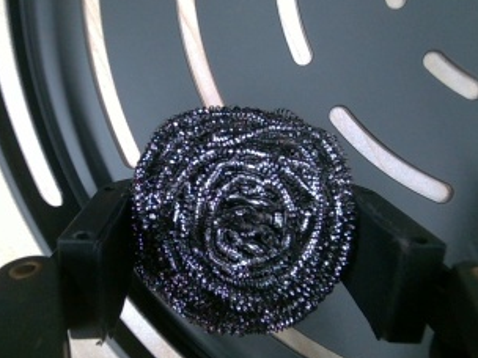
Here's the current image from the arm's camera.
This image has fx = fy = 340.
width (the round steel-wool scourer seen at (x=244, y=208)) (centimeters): 5.2
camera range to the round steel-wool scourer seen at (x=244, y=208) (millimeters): 79
